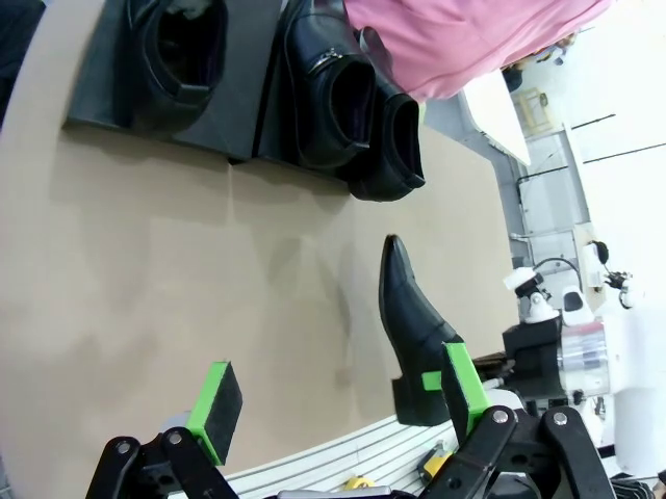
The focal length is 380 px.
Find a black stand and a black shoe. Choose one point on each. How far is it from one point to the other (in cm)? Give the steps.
Black stand: at (225, 130), depth ≈ 38.8 cm
Black shoe: at (417, 330), depth ≈ 46.9 cm
Difference in the image plane ≈ 32.4 cm
Depth difference = 46.9 - 38.8 = 8.1 cm
Distance = sqrt(difference in the image plane^2 + depth difference^2) = sqrt(32.4^2 + 8.1^2) = 33.4 cm
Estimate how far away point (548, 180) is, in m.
3.756
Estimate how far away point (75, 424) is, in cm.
28.2
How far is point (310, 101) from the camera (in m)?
0.403
